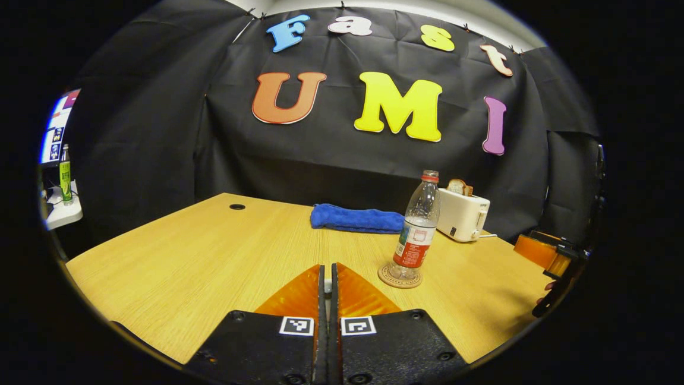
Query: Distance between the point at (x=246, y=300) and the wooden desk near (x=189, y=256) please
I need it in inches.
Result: 6.1
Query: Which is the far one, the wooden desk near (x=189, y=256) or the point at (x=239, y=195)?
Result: point at (x=239, y=195)
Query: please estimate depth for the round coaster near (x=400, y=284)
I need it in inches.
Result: 11.3
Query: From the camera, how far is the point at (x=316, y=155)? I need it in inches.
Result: 27.0
